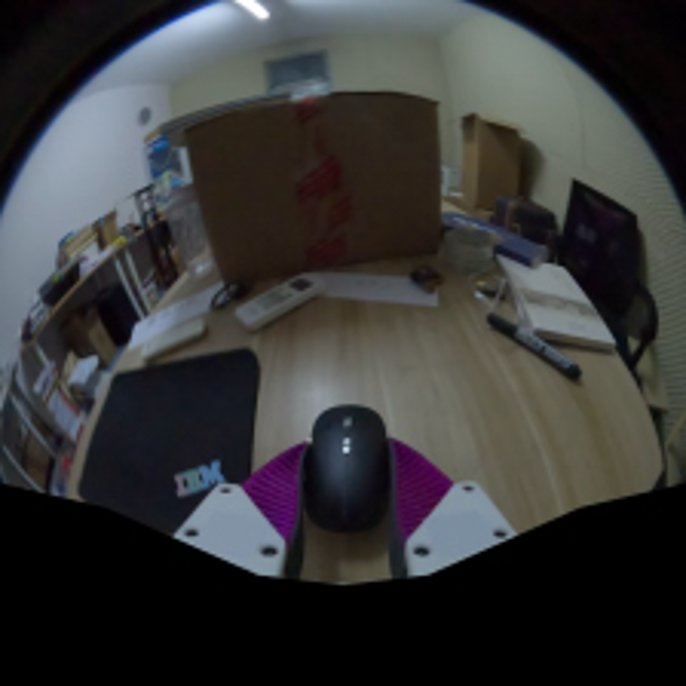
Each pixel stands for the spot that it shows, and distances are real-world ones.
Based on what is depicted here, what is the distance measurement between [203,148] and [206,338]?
0.968 feet

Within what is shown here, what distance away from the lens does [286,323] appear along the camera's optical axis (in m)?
0.349

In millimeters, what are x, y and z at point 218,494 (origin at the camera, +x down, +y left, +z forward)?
(60, 49, 85)

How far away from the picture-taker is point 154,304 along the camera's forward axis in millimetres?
2074

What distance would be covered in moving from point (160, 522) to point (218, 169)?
0.449 metres

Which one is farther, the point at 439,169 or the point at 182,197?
the point at 182,197

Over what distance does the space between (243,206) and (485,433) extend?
0.432 meters

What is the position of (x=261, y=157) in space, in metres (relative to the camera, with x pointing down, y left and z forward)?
(-0.272, 0.120, 0.311)

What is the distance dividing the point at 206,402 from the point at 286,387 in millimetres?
88

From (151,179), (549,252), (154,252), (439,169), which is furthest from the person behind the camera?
(151,179)

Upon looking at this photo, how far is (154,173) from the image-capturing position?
2.130m

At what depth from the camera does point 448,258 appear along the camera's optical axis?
0.430 meters

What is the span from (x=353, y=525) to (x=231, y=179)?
0.436m

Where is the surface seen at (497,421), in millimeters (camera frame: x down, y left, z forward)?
(71, -139, 205)

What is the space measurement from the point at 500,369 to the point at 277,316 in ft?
0.933

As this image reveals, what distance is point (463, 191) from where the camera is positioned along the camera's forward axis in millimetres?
1877

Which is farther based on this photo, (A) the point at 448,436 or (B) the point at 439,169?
(B) the point at 439,169

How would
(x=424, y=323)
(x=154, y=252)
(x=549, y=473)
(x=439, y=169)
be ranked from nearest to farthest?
(x=549, y=473), (x=424, y=323), (x=439, y=169), (x=154, y=252)

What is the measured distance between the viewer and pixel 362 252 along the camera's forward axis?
44.8 cm

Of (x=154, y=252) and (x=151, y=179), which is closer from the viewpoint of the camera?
(x=154, y=252)

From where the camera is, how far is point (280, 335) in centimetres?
33.0

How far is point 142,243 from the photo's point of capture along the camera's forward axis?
215.3 centimetres

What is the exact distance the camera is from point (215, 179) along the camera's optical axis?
31.8 cm
